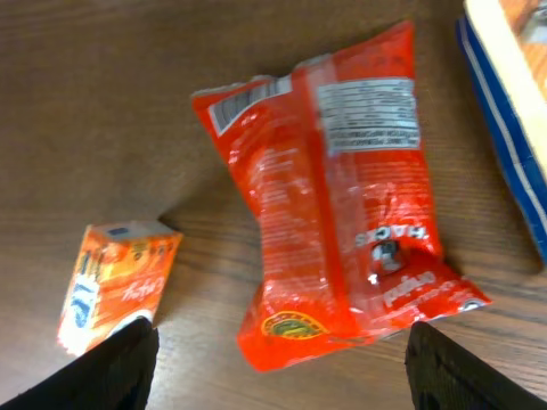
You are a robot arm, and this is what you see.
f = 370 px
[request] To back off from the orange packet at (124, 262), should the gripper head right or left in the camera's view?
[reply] right
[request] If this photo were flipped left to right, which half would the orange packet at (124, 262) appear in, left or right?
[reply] right
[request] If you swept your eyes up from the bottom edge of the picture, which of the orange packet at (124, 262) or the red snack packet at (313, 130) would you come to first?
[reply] the orange packet
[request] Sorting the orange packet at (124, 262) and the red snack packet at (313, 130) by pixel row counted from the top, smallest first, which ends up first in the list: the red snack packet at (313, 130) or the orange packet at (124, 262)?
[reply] the red snack packet
